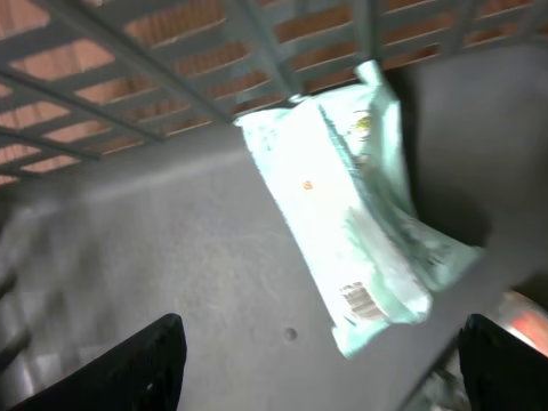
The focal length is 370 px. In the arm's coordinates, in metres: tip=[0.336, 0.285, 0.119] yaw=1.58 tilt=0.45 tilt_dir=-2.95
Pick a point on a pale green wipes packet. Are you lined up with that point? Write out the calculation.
Pale green wipes packet: pixel (324, 144)
Going straight down, the gripper lands at: (331, 277)
Error right in the picture ≈ -0.002 m
Error up in the picture ≈ 0.059 m
Picture right, in the arm's axes = (cos(yaw), sin(yaw)) = (cos(1.58), sin(1.58)) = (-0.009, 1.000)
Picture up, in the arm's axes = (-sin(yaw), cos(yaw)) = (-1.000, -0.009)
Move = error right × picture right + error up × picture up = -0.002 × (-0.009, 1.000) + 0.059 × (-1.000, -0.009) = (-0.059, -0.003) m
Target = tip + move = (0.336, 0.285) + (-0.059, -0.003) = (0.277, 0.282) m
Distance to move = √((-0.059)² + (-0.003)²) = 0.059 m
Lined up (within 0.02 m)? 0.059 ≥ 0.02, so no
